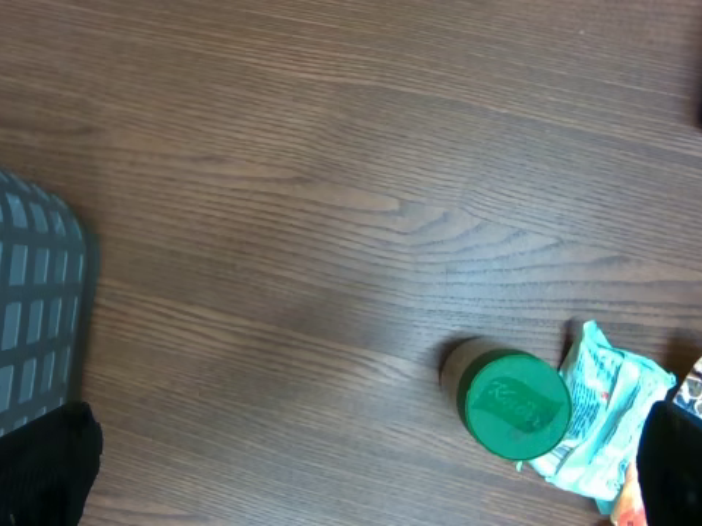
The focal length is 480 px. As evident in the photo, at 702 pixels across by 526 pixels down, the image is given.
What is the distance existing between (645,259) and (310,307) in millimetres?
269

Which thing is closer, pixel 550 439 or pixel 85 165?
pixel 550 439

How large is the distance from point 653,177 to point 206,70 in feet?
1.223

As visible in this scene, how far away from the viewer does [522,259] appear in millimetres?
381

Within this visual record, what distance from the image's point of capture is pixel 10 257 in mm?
256

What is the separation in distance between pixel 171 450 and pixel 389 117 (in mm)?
322

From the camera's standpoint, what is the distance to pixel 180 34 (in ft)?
1.289

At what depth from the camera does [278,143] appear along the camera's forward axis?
1.271 feet

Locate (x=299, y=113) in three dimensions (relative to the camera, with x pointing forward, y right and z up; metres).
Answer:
(0.388, -0.043, 0.123)

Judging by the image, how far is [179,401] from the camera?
37.9cm

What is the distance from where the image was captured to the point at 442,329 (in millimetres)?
379

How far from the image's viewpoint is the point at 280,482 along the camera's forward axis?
0.375 meters

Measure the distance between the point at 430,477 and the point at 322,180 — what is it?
9.89 inches

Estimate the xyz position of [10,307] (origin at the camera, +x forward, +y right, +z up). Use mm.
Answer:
(260, -191, -25)

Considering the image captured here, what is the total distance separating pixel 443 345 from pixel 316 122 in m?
0.208

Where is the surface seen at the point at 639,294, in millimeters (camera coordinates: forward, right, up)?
(378, 229, -25)

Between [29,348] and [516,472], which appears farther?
[516,472]

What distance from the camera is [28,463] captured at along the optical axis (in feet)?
0.239

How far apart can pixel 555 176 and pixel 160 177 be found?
0.321 m

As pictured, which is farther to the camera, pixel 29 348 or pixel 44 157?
pixel 44 157

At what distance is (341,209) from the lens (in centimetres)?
38.4
